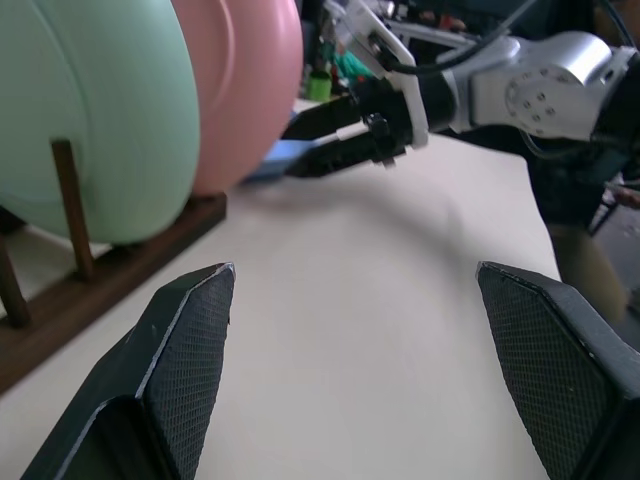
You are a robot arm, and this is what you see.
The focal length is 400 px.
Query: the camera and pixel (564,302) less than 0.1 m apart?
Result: Yes.
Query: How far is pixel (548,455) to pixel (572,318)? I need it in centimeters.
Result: 2.6 cm.
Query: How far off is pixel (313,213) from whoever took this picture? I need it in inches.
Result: 12.4 in.
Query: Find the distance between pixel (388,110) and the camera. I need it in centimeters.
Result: 31.0 cm.
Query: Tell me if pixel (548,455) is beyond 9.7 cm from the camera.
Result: No.
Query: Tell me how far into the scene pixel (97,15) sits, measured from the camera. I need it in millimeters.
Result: 139 mm.
